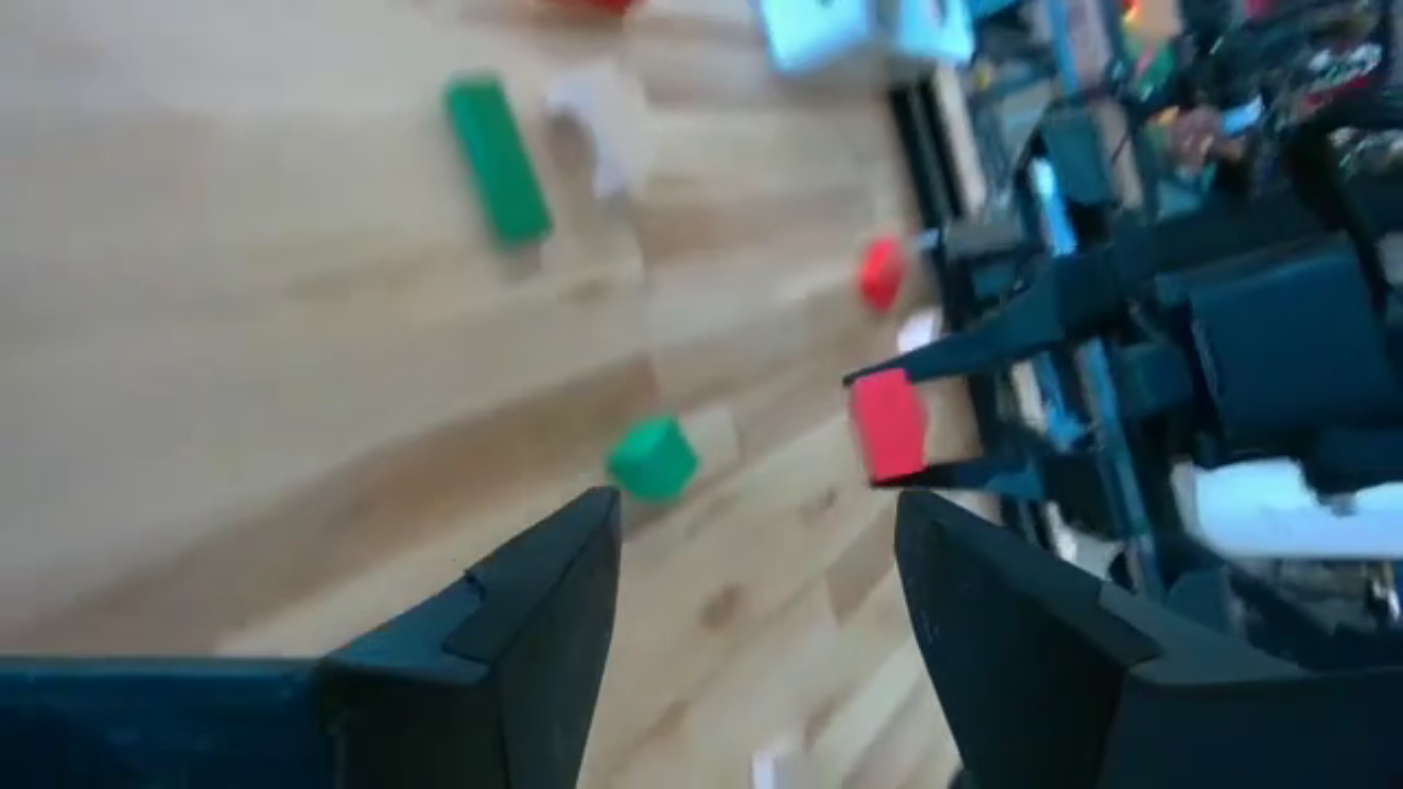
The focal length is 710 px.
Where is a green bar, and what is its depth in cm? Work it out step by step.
Position in the image: (474, 99)
Edges: (465, 78), (529, 241)
Apparent span = √((529 - 465)² + (241 - 78)²) = 175 px
True span ≈ 7.7 cm
Distance = focal length × true span / apparent span = 710 × 7.7 / 175 = 31.2 cm
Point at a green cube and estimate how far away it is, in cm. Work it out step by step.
Position in the image: (649, 459)
Edges: (633, 428), (672, 499)
Apparent span = √((672 - 633)² + (499 - 428)²) = 81 px
True span ≈ 4.2 cm
Distance = focal length × true span / apparent span = 710 × 4.2 / 81 = 36.8 cm
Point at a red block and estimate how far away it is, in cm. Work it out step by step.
Position in the image: (884, 406)
Edges: (877, 372), (904, 474)
Apparent span = √((904 - 877)² + (474 - 372)²) = 106 px
True span ≈ 3.5 cm
Distance = focal length × true span / apparent span = 710 × 3.5 / 106 = 23.4 cm
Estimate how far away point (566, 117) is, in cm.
37.6
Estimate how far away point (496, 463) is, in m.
0.318
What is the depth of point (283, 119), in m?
0.273
